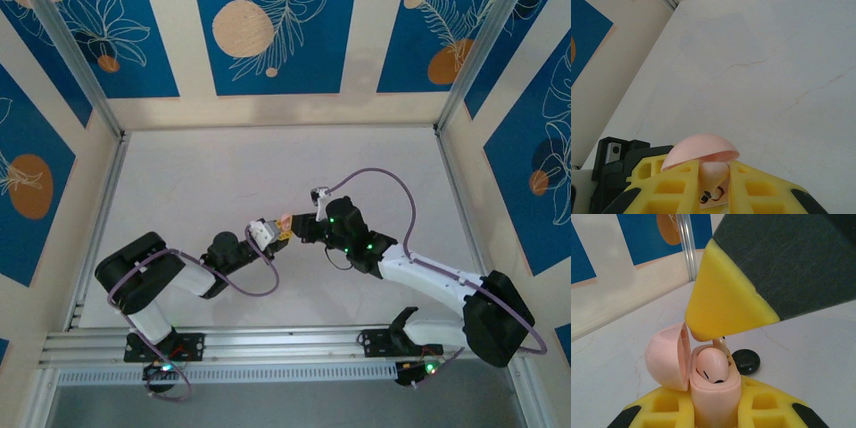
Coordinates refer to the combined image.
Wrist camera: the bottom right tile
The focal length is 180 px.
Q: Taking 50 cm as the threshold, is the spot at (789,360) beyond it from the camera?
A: Nope
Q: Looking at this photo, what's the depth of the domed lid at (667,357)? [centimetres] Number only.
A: 6.2
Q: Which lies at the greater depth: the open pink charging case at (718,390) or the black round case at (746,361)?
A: black round case
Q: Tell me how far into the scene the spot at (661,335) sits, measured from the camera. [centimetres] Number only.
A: 7.0
